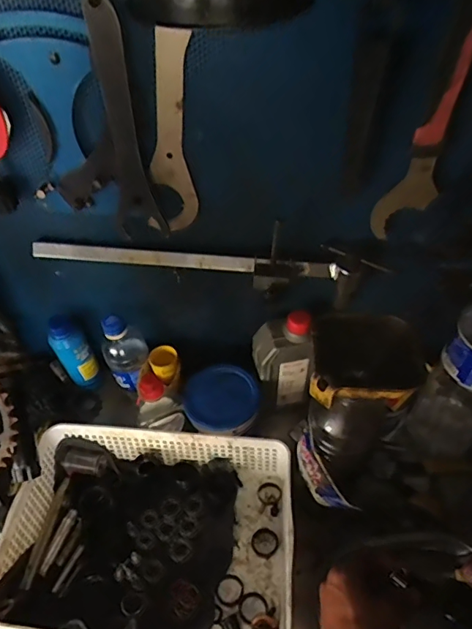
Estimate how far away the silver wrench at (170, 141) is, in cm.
49.7
